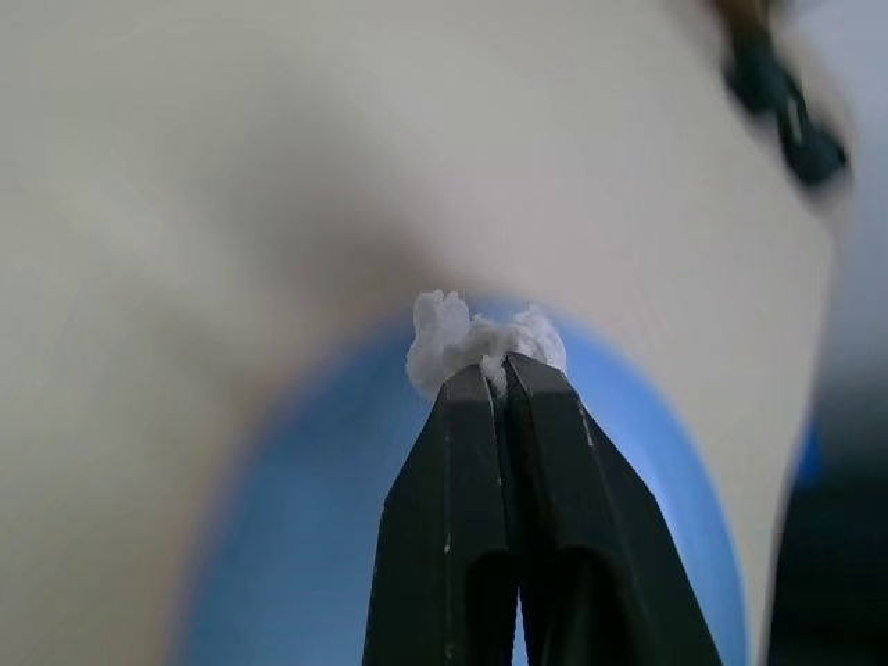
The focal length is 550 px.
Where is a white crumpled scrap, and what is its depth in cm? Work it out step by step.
Pixel: (464, 337)
Edge pixels: (411, 345), (564, 345)
Apparent size = 564 - 411 = 153 px
Real size ≈ 3.1 cm
Depth = focal length × real size / apparent size = 550 × 3.1 / 153 = 11.1 cm
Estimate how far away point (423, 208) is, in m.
0.217
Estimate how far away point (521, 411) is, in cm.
7.6
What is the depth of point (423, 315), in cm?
11.8
